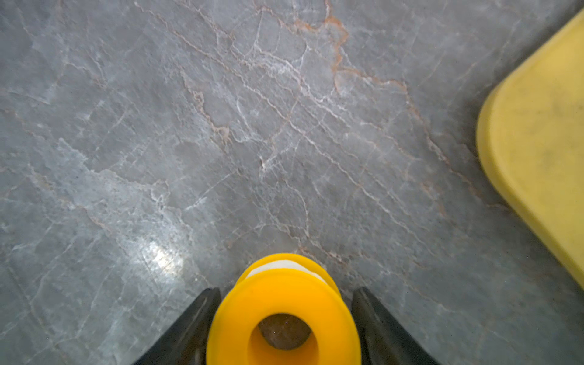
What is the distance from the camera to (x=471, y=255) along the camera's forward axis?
9.9 centimetres

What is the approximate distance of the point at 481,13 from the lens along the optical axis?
0.110m

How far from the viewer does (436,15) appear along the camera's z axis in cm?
11.1

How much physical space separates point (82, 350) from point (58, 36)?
16.2 centimetres

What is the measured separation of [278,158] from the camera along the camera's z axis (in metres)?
0.108

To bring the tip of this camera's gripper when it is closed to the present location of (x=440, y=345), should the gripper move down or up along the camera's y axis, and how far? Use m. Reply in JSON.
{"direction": "down", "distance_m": 0.022}

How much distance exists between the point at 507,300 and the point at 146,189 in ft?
0.615

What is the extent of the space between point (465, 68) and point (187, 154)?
15.4cm

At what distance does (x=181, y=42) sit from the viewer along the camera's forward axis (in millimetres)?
116

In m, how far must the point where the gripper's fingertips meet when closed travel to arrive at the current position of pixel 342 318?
0.030

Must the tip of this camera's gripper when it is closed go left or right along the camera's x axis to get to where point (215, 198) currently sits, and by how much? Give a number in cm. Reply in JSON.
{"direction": "left", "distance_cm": 3.8}

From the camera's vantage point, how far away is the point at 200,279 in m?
0.104

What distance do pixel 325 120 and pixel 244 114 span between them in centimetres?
4.4

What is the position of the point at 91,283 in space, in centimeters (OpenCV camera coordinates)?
(-10.1, 4.9, 10.6)

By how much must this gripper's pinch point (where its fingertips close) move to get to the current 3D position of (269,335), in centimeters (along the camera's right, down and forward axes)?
(-0.8, 1.9, 0.4)

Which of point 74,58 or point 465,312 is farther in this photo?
point 74,58

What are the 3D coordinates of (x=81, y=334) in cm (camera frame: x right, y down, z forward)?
(-10.4, 7.3, 10.4)

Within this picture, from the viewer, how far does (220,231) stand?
0.346 ft

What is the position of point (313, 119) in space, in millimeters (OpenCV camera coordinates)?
(14, -31, 109)

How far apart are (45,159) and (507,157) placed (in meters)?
0.239

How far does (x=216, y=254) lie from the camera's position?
104 mm

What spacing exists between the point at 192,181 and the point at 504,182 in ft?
0.484

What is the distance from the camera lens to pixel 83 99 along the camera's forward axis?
0.115 meters
